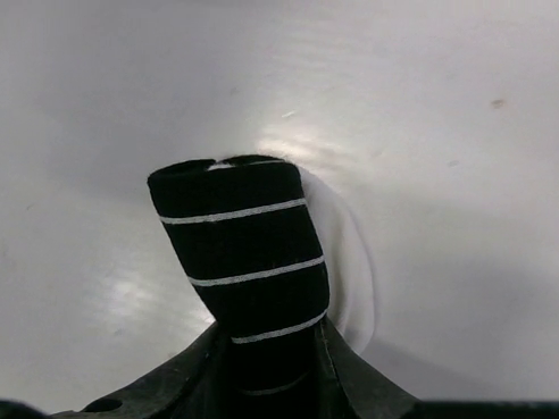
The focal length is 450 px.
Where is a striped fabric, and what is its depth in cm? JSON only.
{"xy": [234, 216], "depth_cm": 11.5}
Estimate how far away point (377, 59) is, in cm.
14.7
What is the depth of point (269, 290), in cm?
12.0
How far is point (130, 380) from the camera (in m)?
0.170
